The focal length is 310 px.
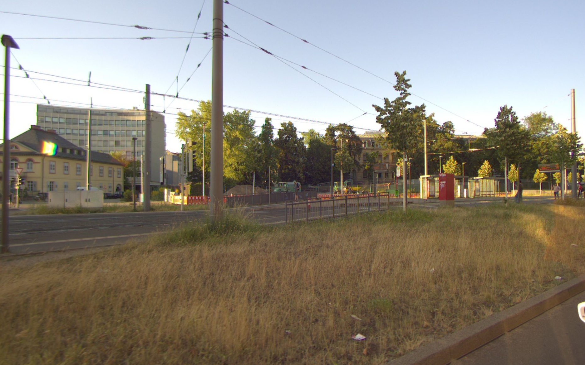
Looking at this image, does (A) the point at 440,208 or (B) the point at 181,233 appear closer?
(B) the point at 181,233

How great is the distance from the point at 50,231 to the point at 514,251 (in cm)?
1265

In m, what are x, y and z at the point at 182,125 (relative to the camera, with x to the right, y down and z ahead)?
(-24.15, -12.03, 68.01)

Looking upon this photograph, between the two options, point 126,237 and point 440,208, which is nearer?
point 126,237

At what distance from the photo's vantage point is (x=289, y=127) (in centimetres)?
7761

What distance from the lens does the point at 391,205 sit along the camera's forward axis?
14.6 m

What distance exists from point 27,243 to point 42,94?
30.6ft

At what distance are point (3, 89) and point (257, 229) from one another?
21.6 feet

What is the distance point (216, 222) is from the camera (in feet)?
28.5

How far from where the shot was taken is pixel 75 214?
51.8 feet

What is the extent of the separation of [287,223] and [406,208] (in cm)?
581

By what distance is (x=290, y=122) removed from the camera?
257ft

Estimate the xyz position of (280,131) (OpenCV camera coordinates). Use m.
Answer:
(-3.03, -12.35, 77.31)

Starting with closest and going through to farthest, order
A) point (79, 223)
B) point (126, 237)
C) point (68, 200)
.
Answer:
point (126, 237), point (79, 223), point (68, 200)

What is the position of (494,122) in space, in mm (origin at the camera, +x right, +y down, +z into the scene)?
(12409, -3570, 18723)

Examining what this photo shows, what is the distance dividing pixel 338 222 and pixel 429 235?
3378 millimetres

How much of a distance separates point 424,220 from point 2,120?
1257 cm

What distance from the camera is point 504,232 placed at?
375 inches

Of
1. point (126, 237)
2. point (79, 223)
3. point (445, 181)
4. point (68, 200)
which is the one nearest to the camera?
point (126, 237)

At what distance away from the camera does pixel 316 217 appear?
12030mm

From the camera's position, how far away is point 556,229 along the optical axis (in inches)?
390

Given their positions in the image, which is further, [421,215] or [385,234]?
[421,215]

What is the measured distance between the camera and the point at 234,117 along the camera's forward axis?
68.9 m
